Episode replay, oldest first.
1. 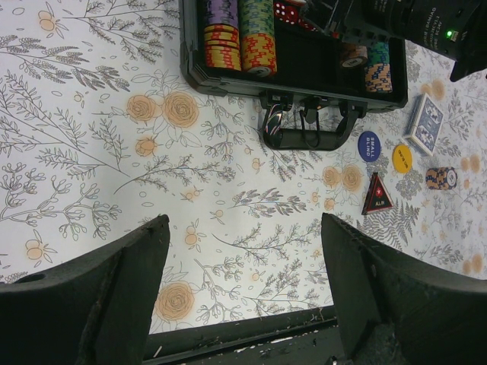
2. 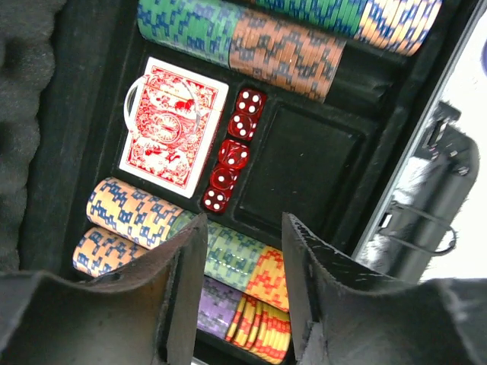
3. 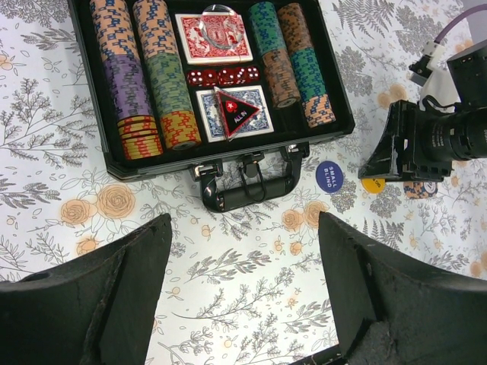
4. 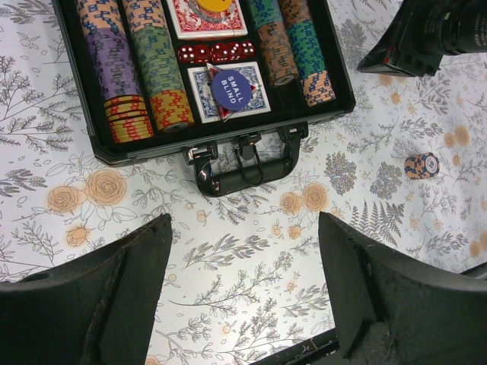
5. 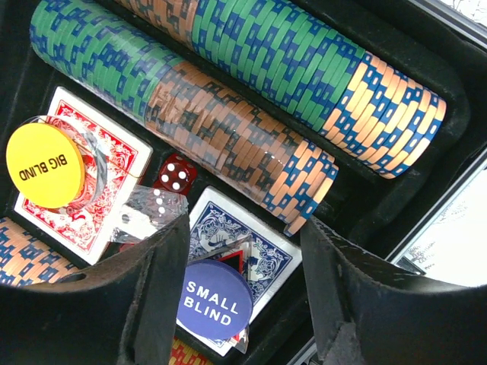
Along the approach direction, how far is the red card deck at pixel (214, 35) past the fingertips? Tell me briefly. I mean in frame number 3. 0.303m from the fingertips.
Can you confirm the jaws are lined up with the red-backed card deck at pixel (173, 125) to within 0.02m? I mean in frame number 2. Nope
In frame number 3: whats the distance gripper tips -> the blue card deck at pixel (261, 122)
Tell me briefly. 0.254m from the fingertips.
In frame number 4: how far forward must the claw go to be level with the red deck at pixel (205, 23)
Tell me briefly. 0.288m ahead.
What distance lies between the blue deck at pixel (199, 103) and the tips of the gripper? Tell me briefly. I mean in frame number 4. Close to 0.222m.
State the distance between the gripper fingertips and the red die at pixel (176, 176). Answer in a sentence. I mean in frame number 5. I estimate 0.047m.
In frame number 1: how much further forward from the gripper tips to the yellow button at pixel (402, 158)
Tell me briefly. Roughly 0.268m.
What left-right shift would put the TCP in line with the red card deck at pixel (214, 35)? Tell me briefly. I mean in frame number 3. For the red card deck at pixel (214, 35): 0.040m left.
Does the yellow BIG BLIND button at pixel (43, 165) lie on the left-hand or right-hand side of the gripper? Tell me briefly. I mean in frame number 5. Hmm, left.
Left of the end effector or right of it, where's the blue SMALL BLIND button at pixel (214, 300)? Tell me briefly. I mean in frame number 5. Left for the blue SMALL BLIND button at pixel (214, 300).
